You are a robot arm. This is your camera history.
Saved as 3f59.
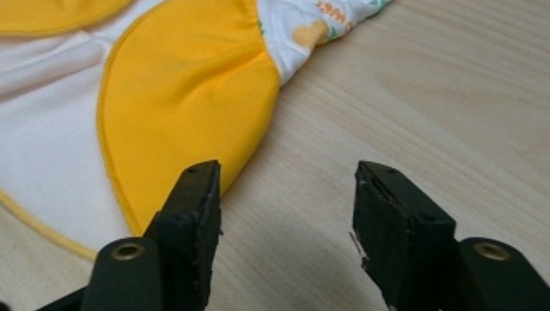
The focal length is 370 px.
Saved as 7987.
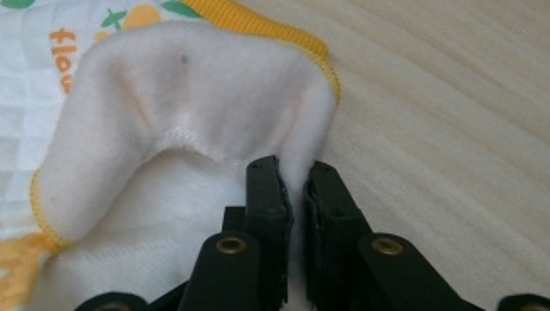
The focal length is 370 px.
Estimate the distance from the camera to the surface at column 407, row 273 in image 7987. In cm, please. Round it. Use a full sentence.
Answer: The distance from the camera to the surface at column 407, row 273 in image 7987 is 6 centimeters.
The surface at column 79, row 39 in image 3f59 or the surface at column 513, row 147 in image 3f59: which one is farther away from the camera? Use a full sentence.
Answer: From the camera's viewpoint, the farther of the surface at column 79, row 39 in image 3f59 and the surface at column 513, row 147 in image 3f59 is the surface at column 79, row 39 in image 3f59.
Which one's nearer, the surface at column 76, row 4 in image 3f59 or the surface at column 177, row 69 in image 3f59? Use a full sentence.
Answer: In the depth comparison of the surface at column 76, row 4 in image 3f59 and the surface at column 177, row 69 in image 3f59, the closer one is the surface at column 177, row 69 in image 3f59.
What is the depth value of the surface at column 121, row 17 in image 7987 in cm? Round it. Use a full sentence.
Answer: The depth of the surface at column 121, row 17 in image 7987 is 11 centimeters.
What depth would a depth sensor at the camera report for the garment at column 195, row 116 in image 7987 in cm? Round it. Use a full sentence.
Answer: The estimated depth of the garment at column 195, row 116 in image 7987 from the camera is 9 centimeters.
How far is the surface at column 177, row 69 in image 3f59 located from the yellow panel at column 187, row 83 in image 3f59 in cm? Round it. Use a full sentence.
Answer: The estimated distance from the yellow panel at column 187, row 83 in image 3f59 to the surface at column 177, row 69 in image 3f59 is 1 centimeter.
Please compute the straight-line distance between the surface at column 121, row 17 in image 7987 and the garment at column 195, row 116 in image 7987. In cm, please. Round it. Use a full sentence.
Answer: As the crow flies, the surface at column 121, row 17 in image 7987 to the garment at column 195, row 116 in image 7987 is 4 centimeters.
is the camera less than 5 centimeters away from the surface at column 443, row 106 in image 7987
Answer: no
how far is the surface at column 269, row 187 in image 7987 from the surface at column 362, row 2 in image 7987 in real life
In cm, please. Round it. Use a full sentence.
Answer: Taking depth into account, the surface at column 362, row 2 in image 7987 and the surface at column 269, row 187 in image 7987 are 9 centimeters apart.
